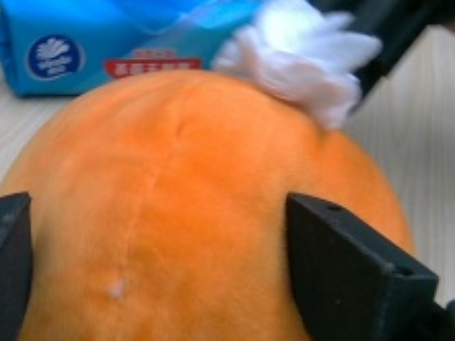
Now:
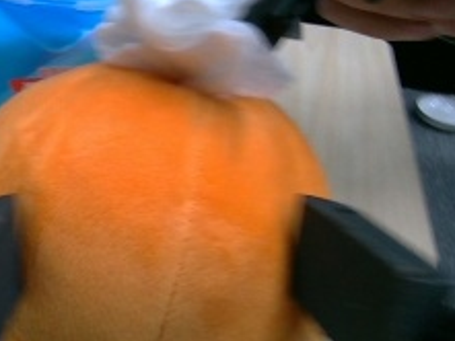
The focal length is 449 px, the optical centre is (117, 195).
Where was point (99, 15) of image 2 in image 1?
[196, 0]
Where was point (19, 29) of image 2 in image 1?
[118, 11]
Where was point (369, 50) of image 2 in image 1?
out of view
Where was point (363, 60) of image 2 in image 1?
out of view
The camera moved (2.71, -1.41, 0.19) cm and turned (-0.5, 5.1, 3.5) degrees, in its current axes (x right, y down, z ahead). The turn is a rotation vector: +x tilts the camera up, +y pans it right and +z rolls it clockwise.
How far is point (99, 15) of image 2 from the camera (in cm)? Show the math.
Match in image 1: (196, 0)
Lens distortion: small
With the camera's turn undone = (196, 0) rotated by (0.5, -5.1, -3.5) degrees = (144, -6)
Shift in x = 144 − 99 = 45 px
Pixels from centre = 144 − 117 = 27 px
Depth = (focal length × move right − pixels from centre × move ahead) / shift = (449 × 2.71 − 27 × 0.19) / 45 = (1216.79 − 5.13) / 45 = 1211.66 / 45 = 26.9 cm
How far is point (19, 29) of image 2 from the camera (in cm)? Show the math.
Match in image 1: (118, 11)
Lens distortion: small
With the camera's turn undone = (118, 11) rotated by (0.5, -5.1, -3.5) degrees = (66, 7)
Shift in x = 66 − 19 = 47 px
Pixels from centre = 66 − 117 = -51 px
Depth = (focal length × move right − pixels from centre × move ahead) / shift = (449 × 2.71 − (-51) × 0.19) / 47 = (1216.79 − (-9.69)) / 47 = 1226.48 / 47 = 26.1 cm
